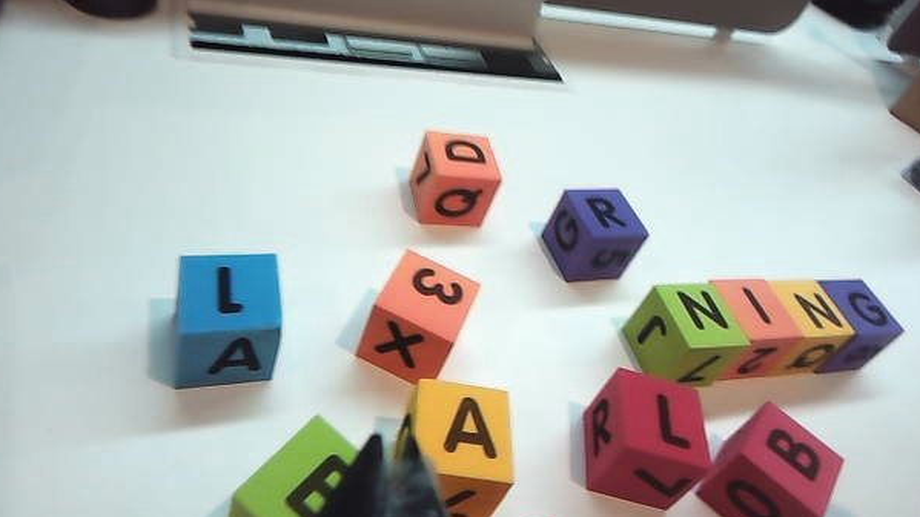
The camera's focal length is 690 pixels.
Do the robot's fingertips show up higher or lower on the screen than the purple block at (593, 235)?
lower

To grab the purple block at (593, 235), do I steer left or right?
right

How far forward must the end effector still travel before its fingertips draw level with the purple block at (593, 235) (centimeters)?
34.7

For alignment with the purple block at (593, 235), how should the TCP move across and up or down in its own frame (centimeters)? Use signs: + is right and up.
(10.1, -18.9)

